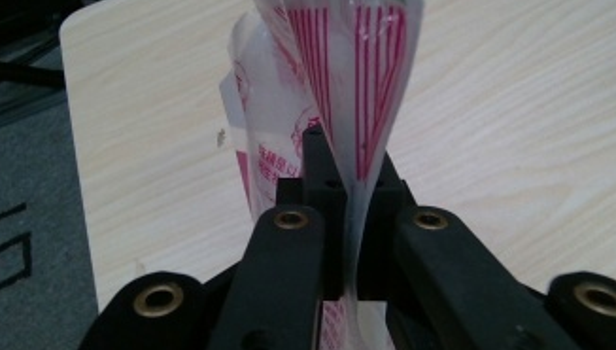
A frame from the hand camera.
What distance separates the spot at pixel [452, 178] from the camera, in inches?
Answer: 10.5in.
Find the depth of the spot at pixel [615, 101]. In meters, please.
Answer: 0.275m.
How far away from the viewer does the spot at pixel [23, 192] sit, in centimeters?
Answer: 108.3cm.
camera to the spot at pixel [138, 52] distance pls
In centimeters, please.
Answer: 36.3cm.
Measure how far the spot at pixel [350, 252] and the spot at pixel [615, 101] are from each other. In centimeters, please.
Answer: 28.4cm.
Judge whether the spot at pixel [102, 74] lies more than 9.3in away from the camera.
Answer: Yes.
